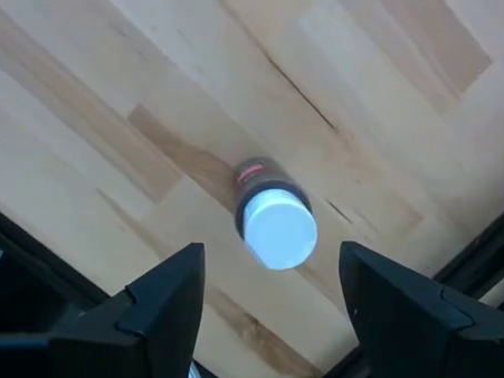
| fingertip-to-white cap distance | 0.026 m |
